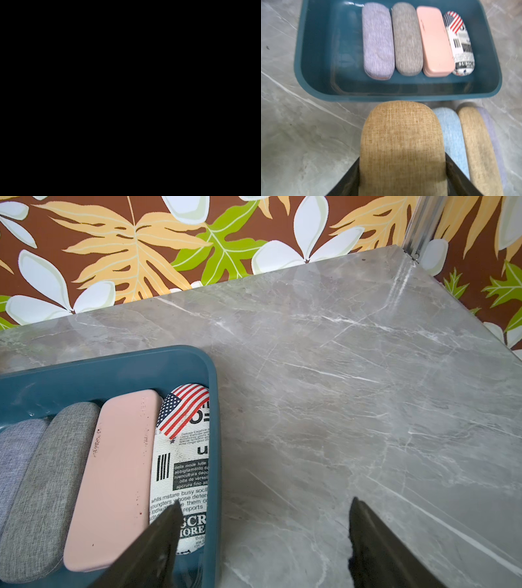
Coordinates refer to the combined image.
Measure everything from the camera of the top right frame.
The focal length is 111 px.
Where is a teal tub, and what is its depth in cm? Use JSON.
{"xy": [328, 54], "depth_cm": 21.6}
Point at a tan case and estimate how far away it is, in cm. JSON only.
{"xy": [402, 138], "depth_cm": 7.4}
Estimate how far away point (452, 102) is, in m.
0.267
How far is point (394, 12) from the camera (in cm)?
24.1
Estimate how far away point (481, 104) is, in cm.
28.5
